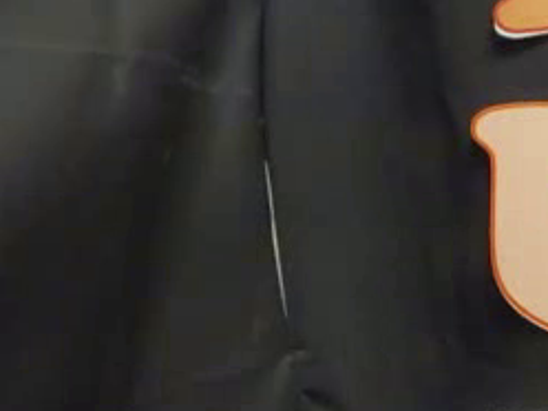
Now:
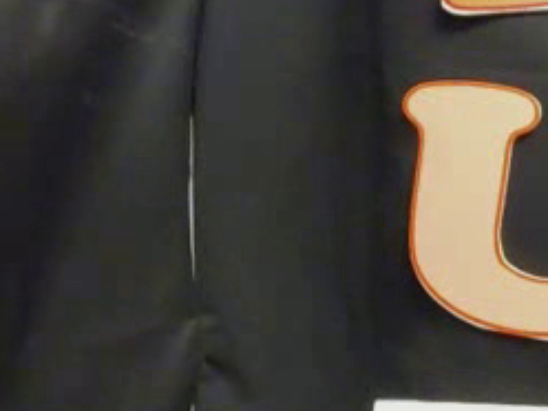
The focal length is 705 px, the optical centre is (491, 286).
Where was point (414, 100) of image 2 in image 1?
[481, 125]
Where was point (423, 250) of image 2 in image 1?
[506, 269]
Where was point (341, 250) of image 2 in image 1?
[427, 276]
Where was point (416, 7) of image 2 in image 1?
[470, 34]
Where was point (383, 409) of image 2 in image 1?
out of view
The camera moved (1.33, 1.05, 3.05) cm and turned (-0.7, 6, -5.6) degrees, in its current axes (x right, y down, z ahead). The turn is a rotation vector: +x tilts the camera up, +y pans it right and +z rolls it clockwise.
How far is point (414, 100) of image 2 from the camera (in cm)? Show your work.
Same point in image 1: (481, 125)
Lens distortion: too large to triangulate
Depth by eye ~ 78.5 cm
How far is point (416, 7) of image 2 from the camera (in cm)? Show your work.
Same point in image 1: (470, 34)
Lens distortion: too large to triangulate
Depth by eye ~ 78.2 cm
